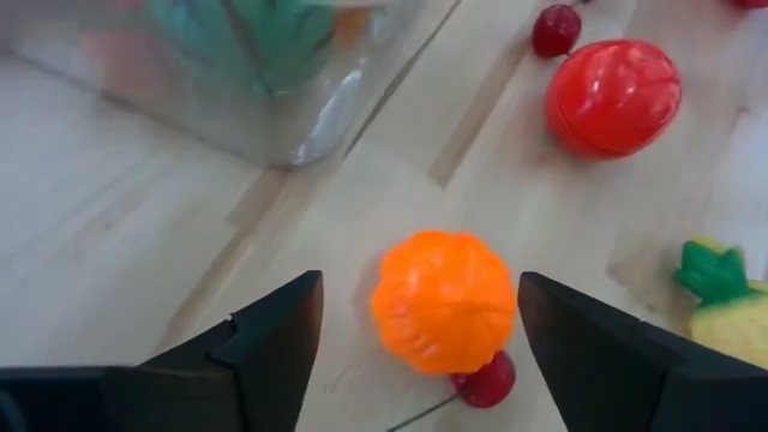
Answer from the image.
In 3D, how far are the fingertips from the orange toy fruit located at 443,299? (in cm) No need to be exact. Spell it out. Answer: two centimetres
